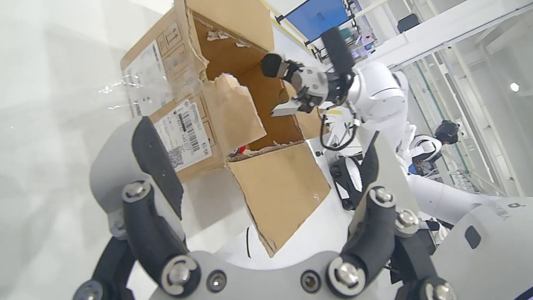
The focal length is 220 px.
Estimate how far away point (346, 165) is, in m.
2.886
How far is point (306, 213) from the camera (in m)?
0.353
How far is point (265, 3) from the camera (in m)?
3.241
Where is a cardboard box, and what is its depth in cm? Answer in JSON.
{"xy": [220, 57], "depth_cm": 48.8}
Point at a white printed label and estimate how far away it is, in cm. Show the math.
Position in the image: (181, 131)
Edge pixels: (173, 110), (196, 162)
Size in the image = √((196 - 173)² + (162 - 110)²) = 57 px
Actual size ≈ 8.1 cm
Depth = focal length × actual size / size in the image = 220 × 8.1 / 57 = 31.3 cm
